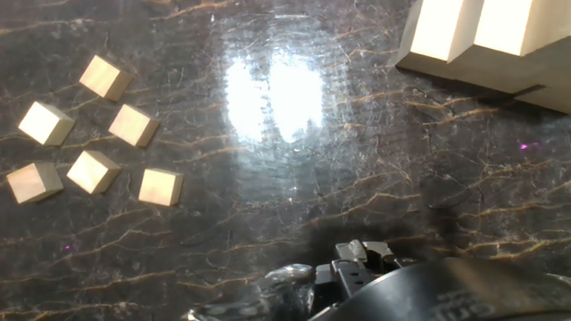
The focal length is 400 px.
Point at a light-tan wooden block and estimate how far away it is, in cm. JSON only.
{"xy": [46, 124], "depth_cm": 39.0}
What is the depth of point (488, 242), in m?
0.410
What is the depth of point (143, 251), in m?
0.419
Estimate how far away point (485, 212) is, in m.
0.410
